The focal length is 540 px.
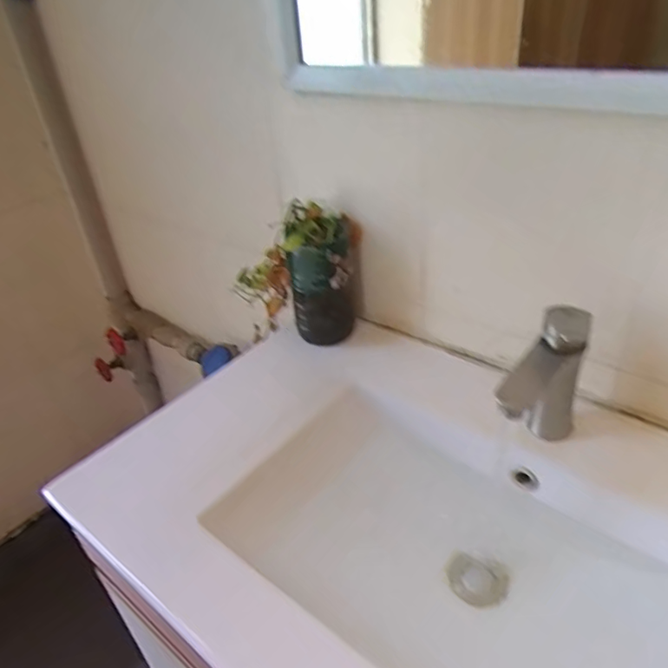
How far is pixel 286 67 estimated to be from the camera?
0.64m

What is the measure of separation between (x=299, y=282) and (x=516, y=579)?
0.43 metres

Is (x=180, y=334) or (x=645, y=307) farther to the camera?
(x=180, y=334)

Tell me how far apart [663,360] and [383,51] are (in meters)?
1.92

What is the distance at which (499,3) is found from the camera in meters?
1.78

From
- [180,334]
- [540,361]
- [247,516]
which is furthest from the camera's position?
[180,334]

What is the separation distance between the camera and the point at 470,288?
67.1 cm

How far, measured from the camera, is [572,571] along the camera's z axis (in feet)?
1.78

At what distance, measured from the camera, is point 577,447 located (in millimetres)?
595

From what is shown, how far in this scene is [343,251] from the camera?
709 mm

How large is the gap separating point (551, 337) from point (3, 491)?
137.1 cm

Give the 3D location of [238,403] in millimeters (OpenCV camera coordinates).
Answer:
(-119, 86, 664)

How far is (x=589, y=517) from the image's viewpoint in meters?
0.56

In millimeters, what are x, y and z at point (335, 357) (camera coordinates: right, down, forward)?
(2, 33, 735)

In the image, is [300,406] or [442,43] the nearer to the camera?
[300,406]

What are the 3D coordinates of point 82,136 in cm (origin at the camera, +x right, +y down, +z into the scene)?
(-59.1, -46.5, 126.3)

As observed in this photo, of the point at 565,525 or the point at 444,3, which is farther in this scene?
the point at 444,3

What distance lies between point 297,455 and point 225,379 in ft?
0.52

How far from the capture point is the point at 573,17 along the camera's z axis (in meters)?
2.21

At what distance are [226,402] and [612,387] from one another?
0.45 m

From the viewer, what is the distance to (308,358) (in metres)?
0.73

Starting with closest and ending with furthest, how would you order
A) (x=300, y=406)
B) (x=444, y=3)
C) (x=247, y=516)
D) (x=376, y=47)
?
(x=247, y=516)
(x=300, y=406)
(x=444, y=3)
(x=376, y=47)

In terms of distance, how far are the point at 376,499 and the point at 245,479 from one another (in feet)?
0.49
